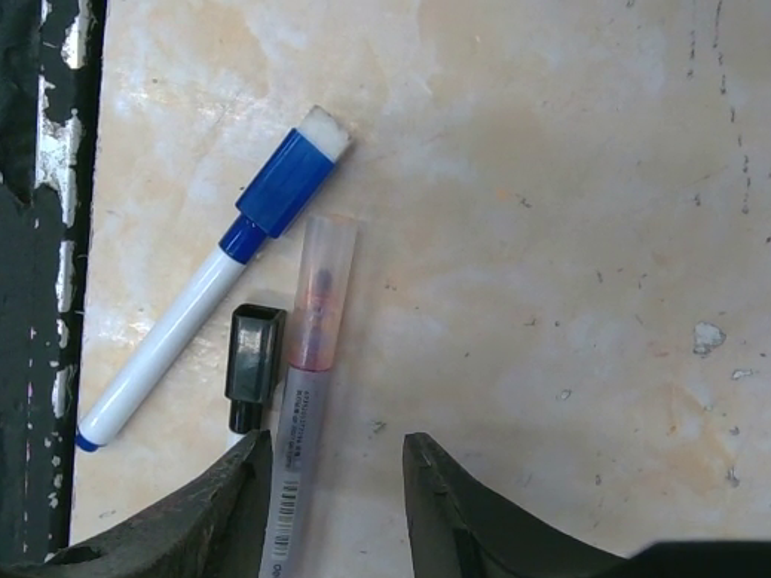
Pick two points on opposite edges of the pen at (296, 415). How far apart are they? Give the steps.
True size ~ 1.1 cm
Edges: (281, 413), (322, 420)
Size in the image = sqrt((322 - 281)**2 + (420 - 413)**2) = 42 px
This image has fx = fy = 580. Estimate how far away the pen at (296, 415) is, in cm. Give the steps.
Depth = focal length * true size / size in the image = 580 * 1.1 / 42 = 15.2 cm
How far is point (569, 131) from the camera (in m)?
0.14
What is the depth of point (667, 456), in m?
0.16
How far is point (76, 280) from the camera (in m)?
0.15
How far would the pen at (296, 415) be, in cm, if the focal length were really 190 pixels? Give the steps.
Depth = focal length * true size / size in the image = 190 * 1.1 / 42 = 5.0 cm
